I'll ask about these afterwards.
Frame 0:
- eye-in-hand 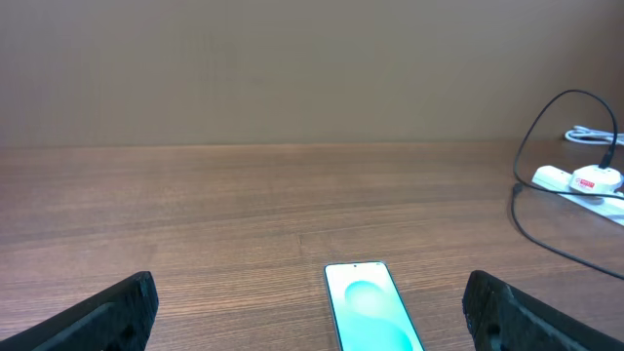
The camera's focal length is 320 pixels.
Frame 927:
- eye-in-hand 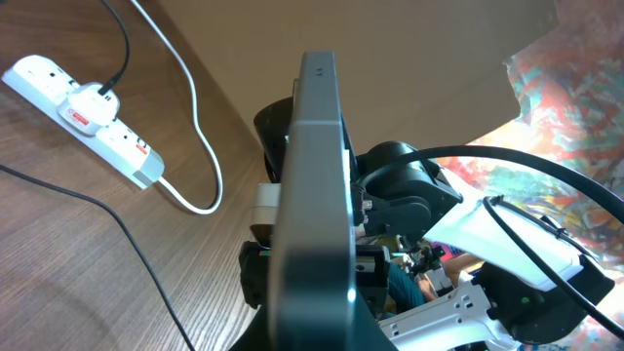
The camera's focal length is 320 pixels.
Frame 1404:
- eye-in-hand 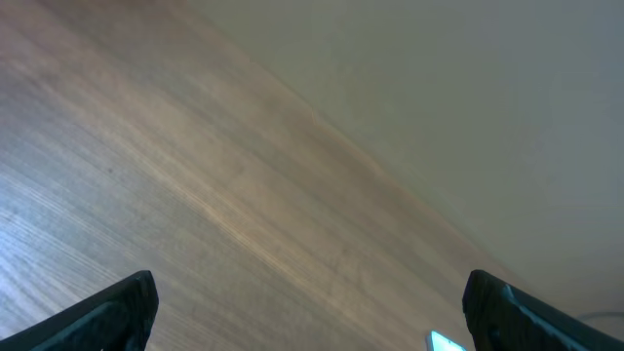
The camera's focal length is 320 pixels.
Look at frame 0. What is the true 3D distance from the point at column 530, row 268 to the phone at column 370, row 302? 21.3 cm.
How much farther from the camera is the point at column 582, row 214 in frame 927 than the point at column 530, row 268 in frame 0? 208.2 cm.
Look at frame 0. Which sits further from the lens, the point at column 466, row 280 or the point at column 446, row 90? The point at column 446, row 90.
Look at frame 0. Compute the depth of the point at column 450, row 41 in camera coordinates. 61.3 cm.
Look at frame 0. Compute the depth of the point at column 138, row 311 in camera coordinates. 8.6 cm.
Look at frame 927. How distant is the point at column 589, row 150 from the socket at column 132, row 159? 285.6 cm.
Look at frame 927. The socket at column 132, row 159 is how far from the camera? 43.5 cm.
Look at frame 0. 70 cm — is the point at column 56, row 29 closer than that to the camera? Yes.
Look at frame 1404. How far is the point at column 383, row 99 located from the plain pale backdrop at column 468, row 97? 14.9 cm.
